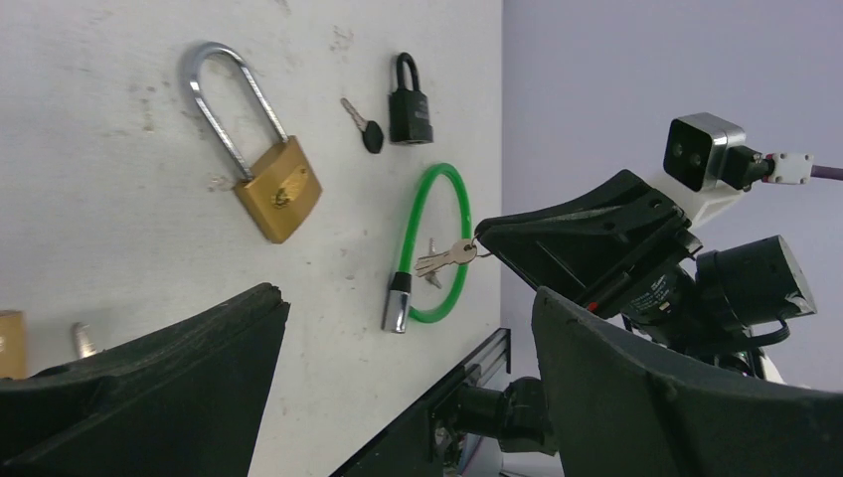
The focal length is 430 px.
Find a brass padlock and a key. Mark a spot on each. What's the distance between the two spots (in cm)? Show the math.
Brass padlock: at (279, 189), depth ≈ 26.2 cm
Key: at (373, 134), depth ≈ 38.3 cm
Offset in the image plane ≈ 7.8 cm
Depth offset = 38.3 - 26.2 = 12.1 cm
Distance = √(offset in the image plane² + depth offset²) = √(7.8² + 12.1²) = 14.4 cm
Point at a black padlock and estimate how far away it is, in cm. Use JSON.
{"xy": [411, 129], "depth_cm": 41.0}
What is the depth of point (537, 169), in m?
0.843
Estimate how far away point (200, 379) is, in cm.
9.3
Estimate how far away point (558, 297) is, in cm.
12.6
